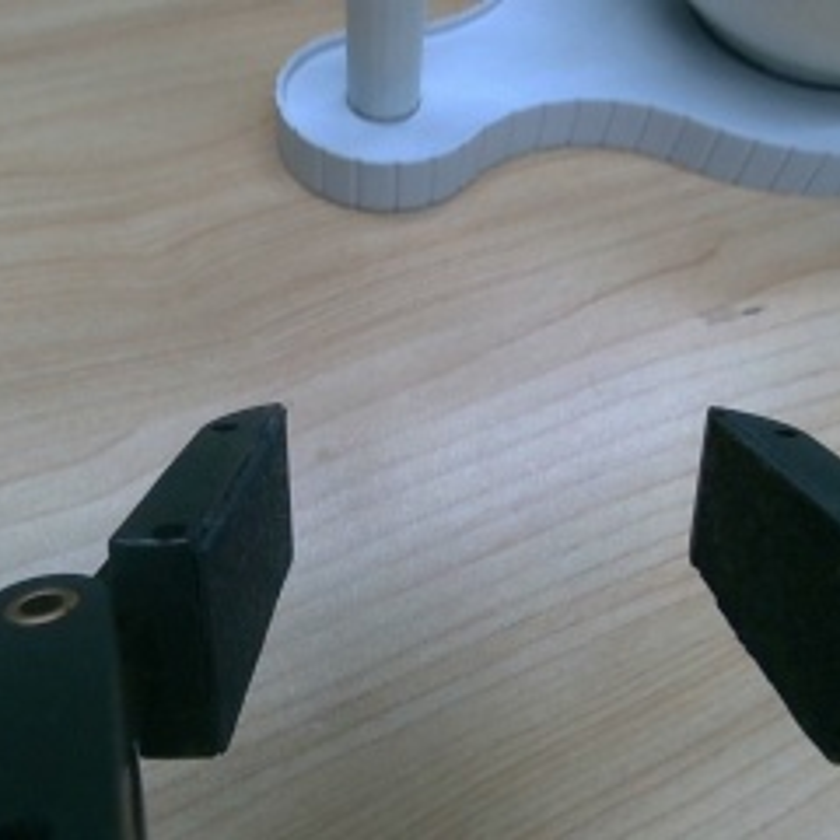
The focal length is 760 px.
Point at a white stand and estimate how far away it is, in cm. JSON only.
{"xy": [551, 75], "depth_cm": 21.7}
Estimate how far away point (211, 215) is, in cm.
19.7
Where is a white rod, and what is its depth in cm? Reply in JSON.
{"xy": [379, 89], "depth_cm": 19.5}
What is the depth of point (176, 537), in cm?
7.3
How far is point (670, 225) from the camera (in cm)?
21.0
